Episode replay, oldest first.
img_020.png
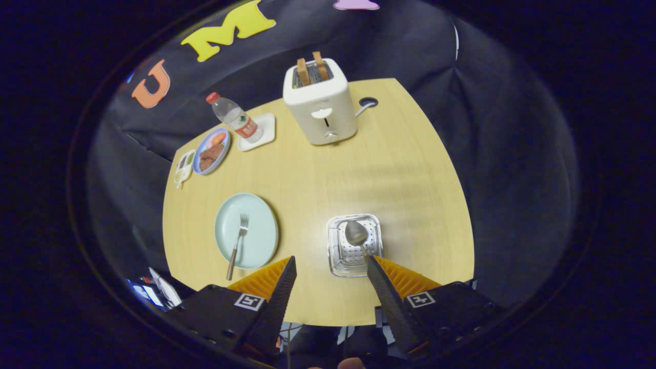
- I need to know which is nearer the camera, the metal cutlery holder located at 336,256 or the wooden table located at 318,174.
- The metal cutlery holder is in front.
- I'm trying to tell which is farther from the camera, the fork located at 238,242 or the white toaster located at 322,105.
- The fork, I'd say.
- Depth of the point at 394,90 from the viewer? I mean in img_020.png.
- It's about 438 mm away.
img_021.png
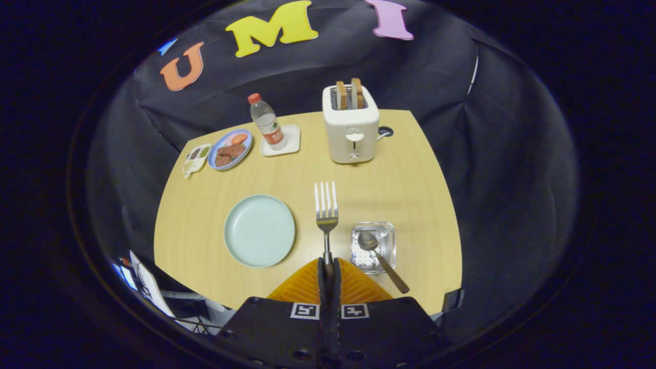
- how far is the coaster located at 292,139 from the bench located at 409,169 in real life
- Straight line: 395 mm.
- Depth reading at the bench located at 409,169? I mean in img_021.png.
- 439 mm from the camera.
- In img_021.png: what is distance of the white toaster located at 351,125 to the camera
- Around 324 mm.
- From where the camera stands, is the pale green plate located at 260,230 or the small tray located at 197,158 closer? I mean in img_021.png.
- The nearer one is the pale green plate.
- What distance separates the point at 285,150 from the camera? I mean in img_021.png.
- Maybe 507 mm.
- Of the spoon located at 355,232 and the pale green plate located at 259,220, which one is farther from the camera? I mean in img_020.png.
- The pale green plate sits farther back.
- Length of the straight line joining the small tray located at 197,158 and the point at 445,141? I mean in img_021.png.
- My estimate is 1258 mm.
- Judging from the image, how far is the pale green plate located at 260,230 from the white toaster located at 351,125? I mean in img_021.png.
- roughly 354 mm
